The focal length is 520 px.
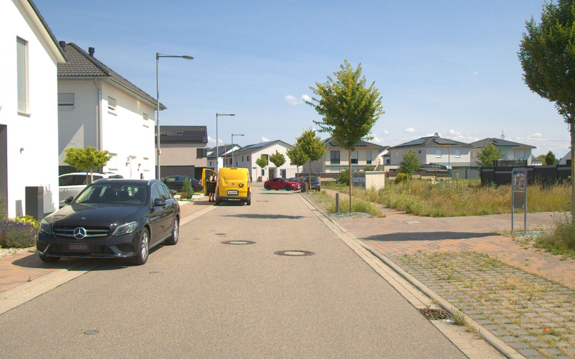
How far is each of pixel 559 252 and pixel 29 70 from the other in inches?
629

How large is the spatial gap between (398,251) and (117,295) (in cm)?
615

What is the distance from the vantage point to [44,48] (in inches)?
711

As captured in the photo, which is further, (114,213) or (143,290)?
(114,213)

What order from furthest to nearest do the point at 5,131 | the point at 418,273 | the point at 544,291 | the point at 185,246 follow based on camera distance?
the point at 5,131, the point at 185,246, the point at 418,273, the point at 544,291

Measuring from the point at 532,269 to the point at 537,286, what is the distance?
142 cm

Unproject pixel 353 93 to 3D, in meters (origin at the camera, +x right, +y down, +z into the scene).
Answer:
(2.58, -3.20, 20.56)

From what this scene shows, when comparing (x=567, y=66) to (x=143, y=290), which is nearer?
(x=143, y=290)

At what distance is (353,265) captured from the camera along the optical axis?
30.8 ft

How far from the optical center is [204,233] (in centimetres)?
1454

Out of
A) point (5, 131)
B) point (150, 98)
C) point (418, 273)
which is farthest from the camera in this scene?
point (150, 98)

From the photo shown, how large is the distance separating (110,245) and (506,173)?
46.8 metres

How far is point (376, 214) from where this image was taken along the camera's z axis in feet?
66.9

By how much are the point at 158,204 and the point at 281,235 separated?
4976 mm

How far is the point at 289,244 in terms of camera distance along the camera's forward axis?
1223 cm

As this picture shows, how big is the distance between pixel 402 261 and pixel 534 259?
7.47 feet

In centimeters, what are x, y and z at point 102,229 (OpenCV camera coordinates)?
(-306, 79, 864)

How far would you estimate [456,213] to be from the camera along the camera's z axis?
752 inches

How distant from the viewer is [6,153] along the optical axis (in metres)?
15.4

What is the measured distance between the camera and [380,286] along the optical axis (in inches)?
298

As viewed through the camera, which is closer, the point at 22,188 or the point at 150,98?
the point at 22,188

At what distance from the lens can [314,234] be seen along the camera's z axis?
14641 mm

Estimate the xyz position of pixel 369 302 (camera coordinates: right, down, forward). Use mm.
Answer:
(1029, 1466, 6586)
